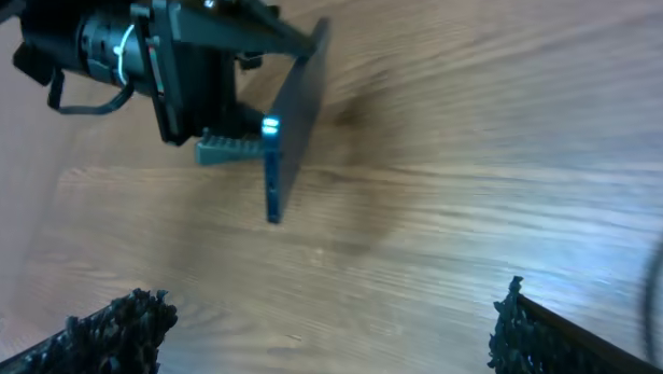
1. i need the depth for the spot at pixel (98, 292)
The estimated depth of the spot at pixel (98, 292) from the camera is 0.514 metres.
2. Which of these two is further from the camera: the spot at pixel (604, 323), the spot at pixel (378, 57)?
Out of the spot at pixel (604, 323) and the spot at pixel (378, 57), the one further from the camera is the spot at pixel (378, 57).
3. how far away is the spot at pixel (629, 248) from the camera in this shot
The scene depth at the spot at pixel (629, 248) is 0.206 metres.
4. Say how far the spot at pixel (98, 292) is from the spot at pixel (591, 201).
The straight-line distance between the spot at pixel (98, 292) and the spot at pixel (591, 201) is 0.607 metres.
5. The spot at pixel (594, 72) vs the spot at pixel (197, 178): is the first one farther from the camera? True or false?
false
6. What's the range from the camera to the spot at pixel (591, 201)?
The distance between the lens and the spot at pixel (591, 201) is 0.223 metres.
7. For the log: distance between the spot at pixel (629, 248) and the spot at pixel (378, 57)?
Measured in 3D, the distance from the spot at pixel (629, 248) to the spot at pixel (378, 57) is 0.263 metres.
